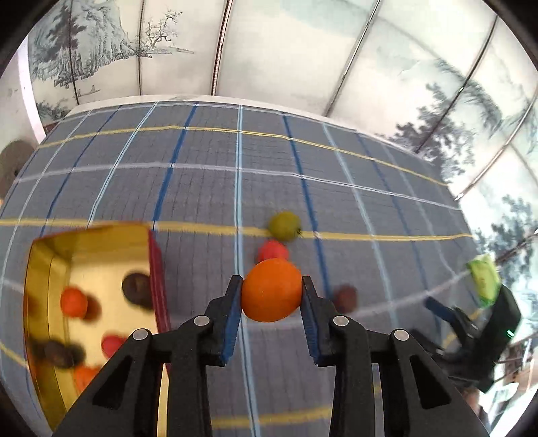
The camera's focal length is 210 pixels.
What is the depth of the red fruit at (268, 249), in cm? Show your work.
Real size ≈ 3.1 cm
Edges: (258, 251), (286, 248)
Apparent size = √((286 − 258)² + (251 − 248)²) = 28 px
Depth = focal length × real size / apparent size = 210 × 3.1 / 28 = 23.2 cm
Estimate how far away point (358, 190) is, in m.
0.359
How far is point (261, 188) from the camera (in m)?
0.299
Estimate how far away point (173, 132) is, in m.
0.326
